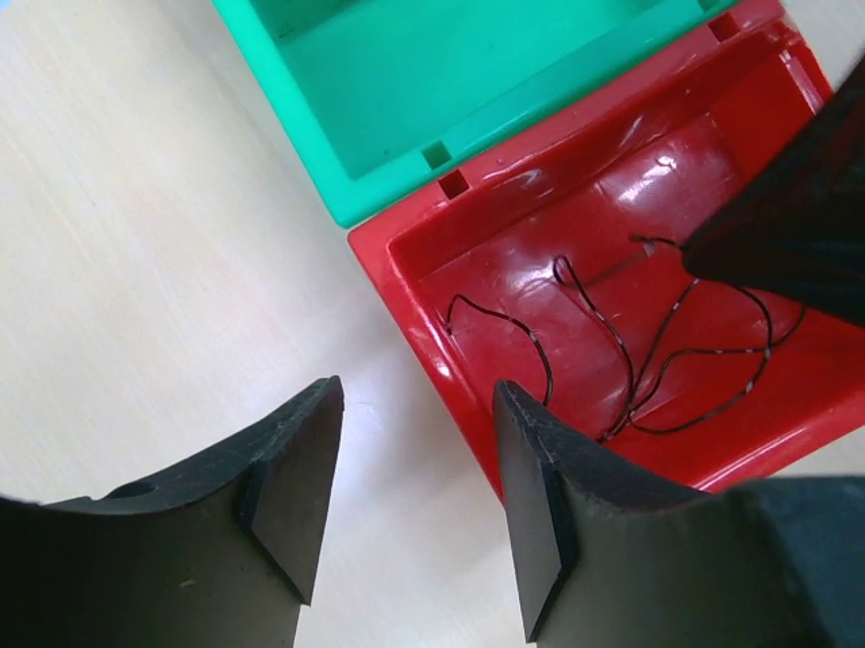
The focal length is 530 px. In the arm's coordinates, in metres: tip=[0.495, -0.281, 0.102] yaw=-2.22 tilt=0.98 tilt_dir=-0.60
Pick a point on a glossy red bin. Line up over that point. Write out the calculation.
Glossy red bin: pixel (703, 149)
Spot straight below the gripper: (435, 385)
Gap right in the image ≈ 0.115 m
Gap up in the image ≈ 0.098 m
Image right, in the arm's axes = (cos(yaw), sin(yaw)) = (cos(-2.22), sin(-2.22)) = (-0.605, -0.797)
Image up, in the arm's axes = (-sin(yaw), cos(yaw)) = (0.797, -0.605)
Move = gap right * image right + gap up * image up = 0.115 * (-0.605, -0.797) + 0.098 * (0.797, -0.605) = (0.009, -0.151) m
Goal = tip + move = (0.495, -0.281) + (0.009, -0.151) = (0.504, -0.432) m
Distance to move = sqrt(0.009^2 + (-0.151)^2) = 0.151 m
Lined up before the move (within 0.02 m)? 0.151 >= 0.02, so no
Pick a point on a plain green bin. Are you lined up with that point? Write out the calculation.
Plain green bin: pixel (446, 68)
Spot straight below the gripper: (435, 385)
Gap right in the image ≈ 0.007 m
Gap up in the image ≈ 0.137 m
Image right, in the arm's axes = (cos(yaw), sin(yaw)) = (cos(-2.22), sin(-2.22)) = (-0.605, -0.797)
Image up, in the arm's axes = (-sin(yaw), cos(yaw)) = (0.797, -0.605)
Move = gap right * image right + gap up * image up = 0.007 * (-0.605, -0.797) + 0.137 * (0.797, -0.605) = (0.105, -0.088) m
Goal = tip + move = (0.495, -0.281) + (0.105, -0.088) = (0.600, -0.369) m
Distance to move = sqrt(0.105^2 + (-0.088)^2) = 0.137 m
Lined up (within 0.02 m)? 0.137 >= 0.02, so no
